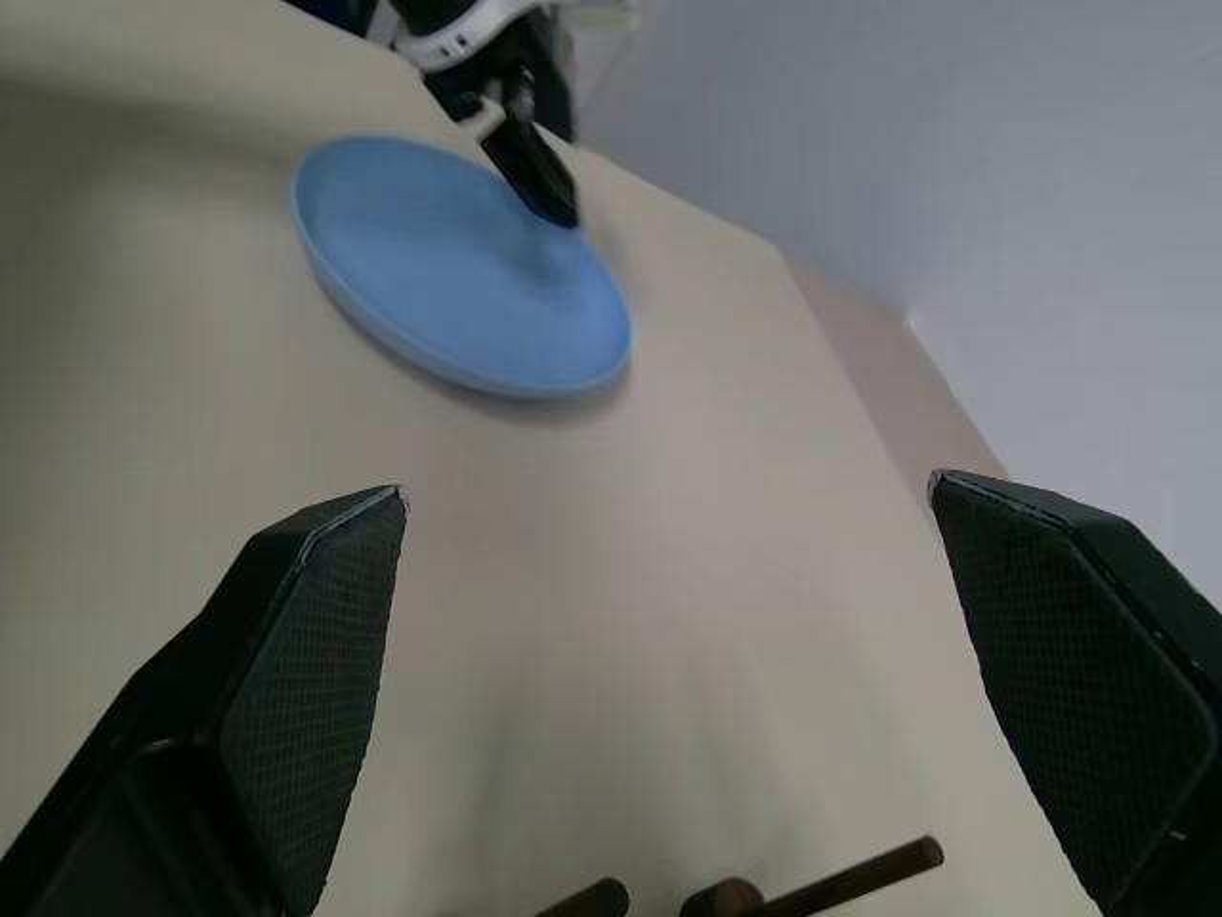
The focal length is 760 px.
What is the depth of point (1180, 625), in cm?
6.2
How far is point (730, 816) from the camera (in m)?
0.279
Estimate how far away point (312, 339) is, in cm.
32.0
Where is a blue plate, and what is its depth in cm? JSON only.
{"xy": [493, 297], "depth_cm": 41.2}
